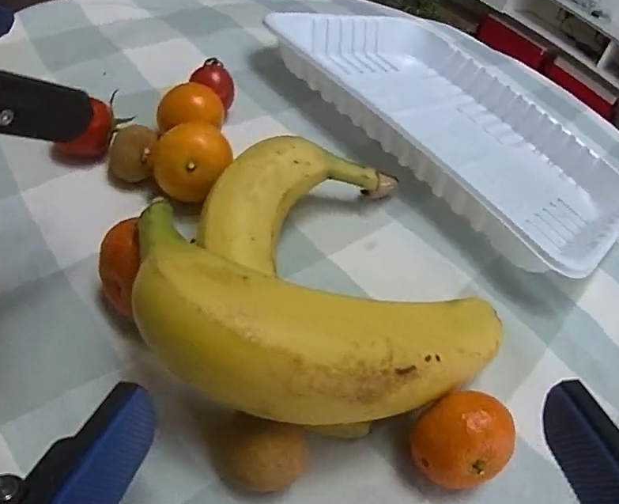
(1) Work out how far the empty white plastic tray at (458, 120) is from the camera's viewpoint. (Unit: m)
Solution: 0.363 metres
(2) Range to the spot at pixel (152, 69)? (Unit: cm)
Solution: 29.4 centimetres
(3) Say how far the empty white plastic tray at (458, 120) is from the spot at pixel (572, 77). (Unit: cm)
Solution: 199.5 centimetres
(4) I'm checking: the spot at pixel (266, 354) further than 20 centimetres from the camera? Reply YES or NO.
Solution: NO
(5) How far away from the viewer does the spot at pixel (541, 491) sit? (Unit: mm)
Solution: 161 millimetres
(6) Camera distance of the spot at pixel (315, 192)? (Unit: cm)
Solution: 25.0 centimetres
